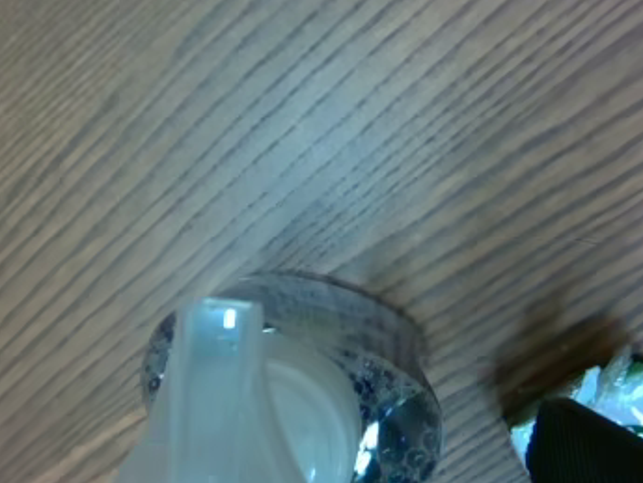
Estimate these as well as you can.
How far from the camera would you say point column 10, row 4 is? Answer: approximately 267 mm
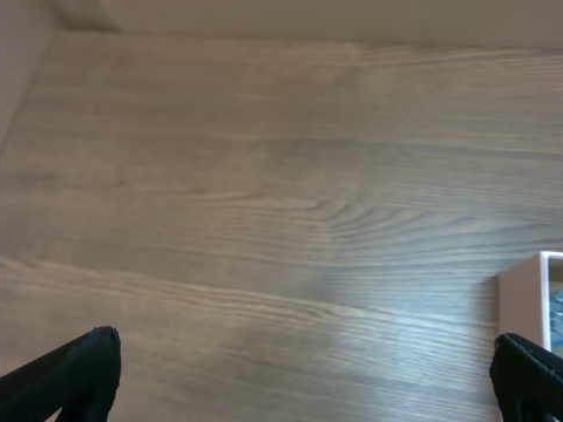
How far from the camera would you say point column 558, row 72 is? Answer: approximately 479 mm
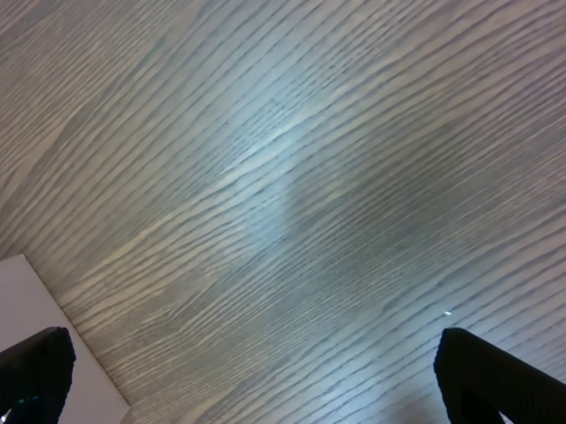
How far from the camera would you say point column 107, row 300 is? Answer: approximately 350 mm
